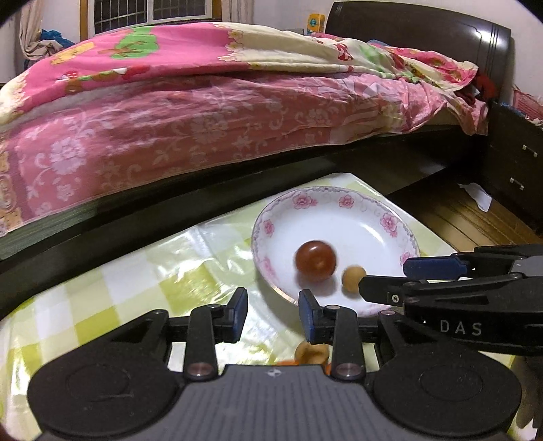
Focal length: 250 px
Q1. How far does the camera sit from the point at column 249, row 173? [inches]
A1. Estimated at 12.3in.

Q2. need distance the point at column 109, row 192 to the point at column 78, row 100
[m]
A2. Just about 0.118m.

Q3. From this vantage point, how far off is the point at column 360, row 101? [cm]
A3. Its depth is about 35.7cm.

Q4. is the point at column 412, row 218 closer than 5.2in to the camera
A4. No

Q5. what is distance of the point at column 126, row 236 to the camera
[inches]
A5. The camera is 10.1in from the point at column 126, row 236.

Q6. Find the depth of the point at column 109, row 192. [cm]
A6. 22.8cm from the camera.

